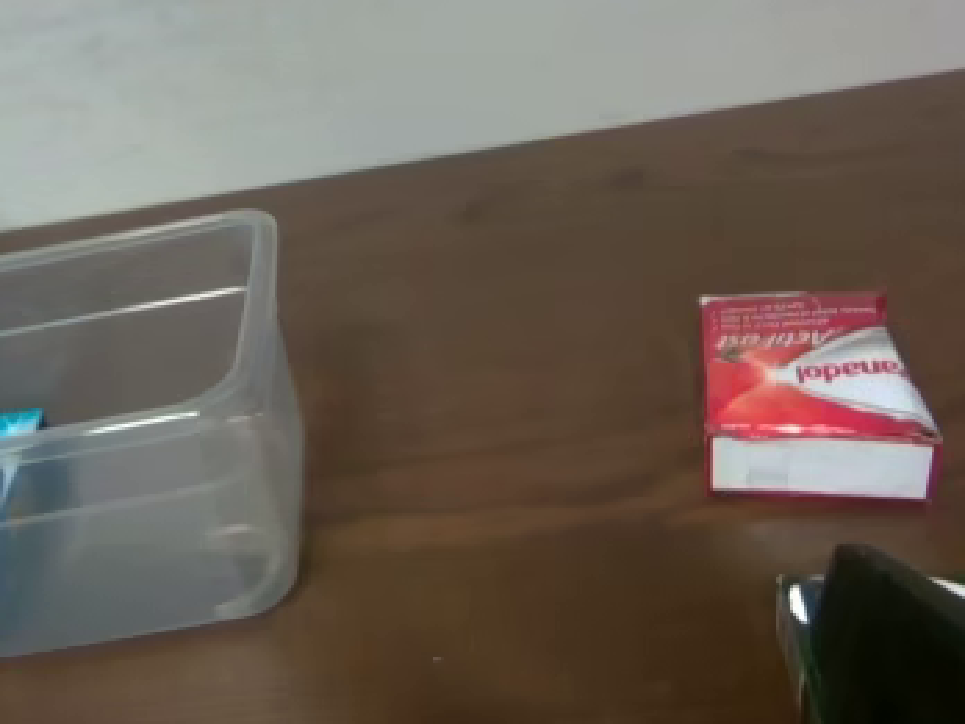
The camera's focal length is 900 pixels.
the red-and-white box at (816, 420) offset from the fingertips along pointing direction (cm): 17.8
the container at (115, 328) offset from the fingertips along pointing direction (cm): 26.0
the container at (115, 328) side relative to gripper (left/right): left
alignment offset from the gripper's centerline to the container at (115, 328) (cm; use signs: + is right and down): (-10.7, 10.2)
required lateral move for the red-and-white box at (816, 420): right
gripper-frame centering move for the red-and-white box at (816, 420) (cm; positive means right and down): (14.6, 9.2)
